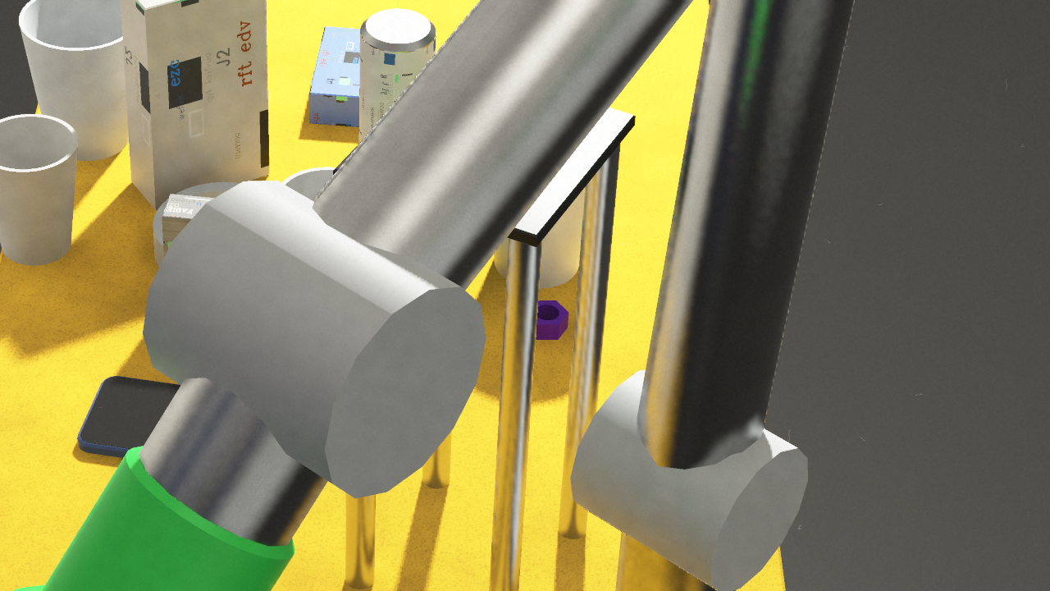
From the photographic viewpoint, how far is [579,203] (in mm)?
1681

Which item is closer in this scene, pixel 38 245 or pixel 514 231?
pixel 514 231

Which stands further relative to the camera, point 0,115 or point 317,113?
point 0,115

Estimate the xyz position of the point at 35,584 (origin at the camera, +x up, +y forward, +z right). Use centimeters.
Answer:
(-17.2, 148.1, -29.1)

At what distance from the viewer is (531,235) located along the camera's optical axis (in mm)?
1267

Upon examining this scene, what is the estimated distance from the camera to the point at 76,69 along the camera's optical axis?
1.755 metres

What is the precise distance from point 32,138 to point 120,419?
241 millimetres

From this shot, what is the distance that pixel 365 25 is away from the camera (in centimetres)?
173.1

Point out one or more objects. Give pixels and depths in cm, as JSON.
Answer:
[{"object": "cup", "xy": [79, 73], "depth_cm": 175.7}]

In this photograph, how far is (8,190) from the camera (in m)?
1.670

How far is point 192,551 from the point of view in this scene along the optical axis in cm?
87.7

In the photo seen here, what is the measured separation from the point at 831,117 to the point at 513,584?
1.959 metres

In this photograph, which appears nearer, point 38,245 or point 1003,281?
point 38,245

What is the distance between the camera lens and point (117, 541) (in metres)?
0.884

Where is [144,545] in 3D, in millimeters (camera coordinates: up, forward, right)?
(-88, 879, -134)

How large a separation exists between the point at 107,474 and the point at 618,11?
71.9cm

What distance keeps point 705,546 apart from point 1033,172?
208.8 centimetres

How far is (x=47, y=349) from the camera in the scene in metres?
1.650
